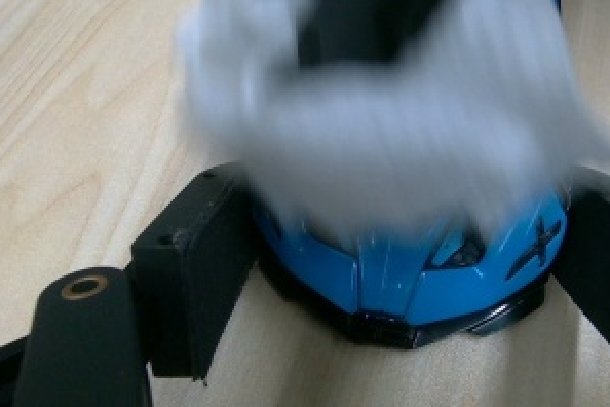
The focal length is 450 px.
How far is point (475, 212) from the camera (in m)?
0.062
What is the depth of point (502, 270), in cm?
7.8
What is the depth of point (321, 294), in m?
0.081
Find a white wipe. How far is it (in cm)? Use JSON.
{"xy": [440, 134], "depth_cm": 5.7}
